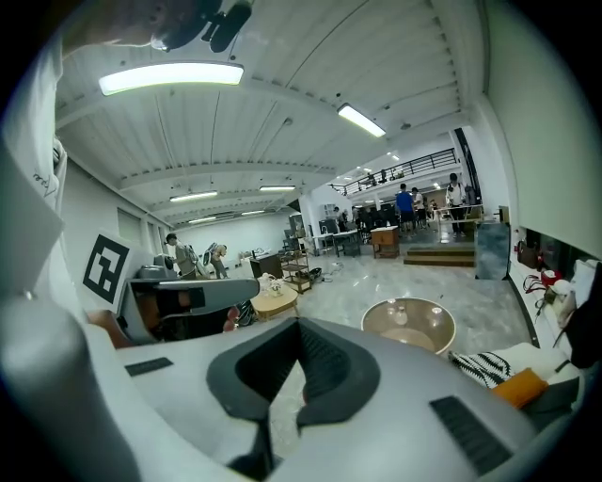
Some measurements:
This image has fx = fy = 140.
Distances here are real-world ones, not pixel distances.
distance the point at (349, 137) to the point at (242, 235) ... 4.92 metres.
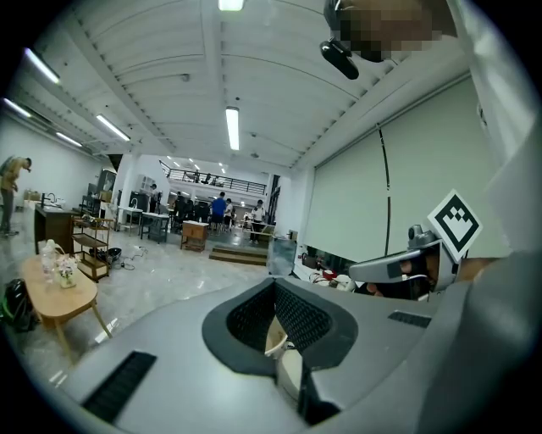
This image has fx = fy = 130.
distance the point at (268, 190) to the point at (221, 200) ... 1.76 metres.
